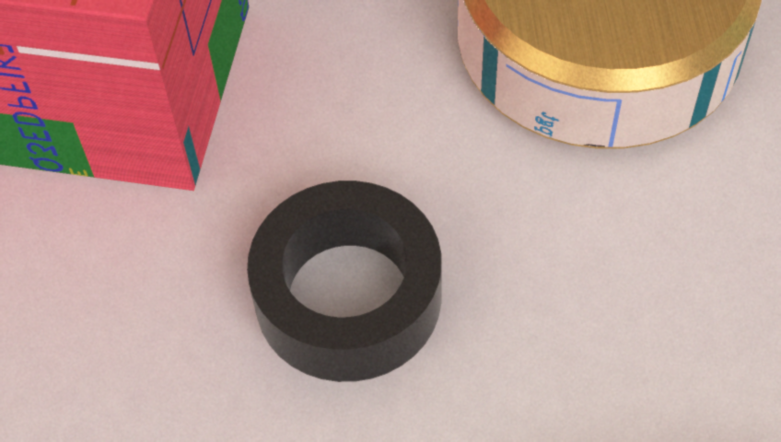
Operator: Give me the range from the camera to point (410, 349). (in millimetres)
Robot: The depth of point (410, 349) is 342mm.
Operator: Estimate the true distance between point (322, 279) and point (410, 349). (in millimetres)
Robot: In the real scene, point (322, 279) and point (410, 349) are separated by 34mm, point to point.
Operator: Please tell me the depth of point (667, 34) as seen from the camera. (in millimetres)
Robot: Measured from the camera, point (667, 34) is 356mm away.
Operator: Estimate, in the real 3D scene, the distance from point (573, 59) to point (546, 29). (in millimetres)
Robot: The distance of point (573, 59) from point (546, 29) is about 12mm.
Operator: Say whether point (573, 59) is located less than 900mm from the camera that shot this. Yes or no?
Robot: yes
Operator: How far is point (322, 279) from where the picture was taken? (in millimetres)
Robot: The z-distance from the camera to point (322, 279) is 360mm.
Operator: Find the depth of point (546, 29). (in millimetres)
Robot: From the viewpoint of this photo, point (546, 29) is 358mm away.
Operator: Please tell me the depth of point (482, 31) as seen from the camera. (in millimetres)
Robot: The estimated depth of point (482, 31) from the camera is 364mm.
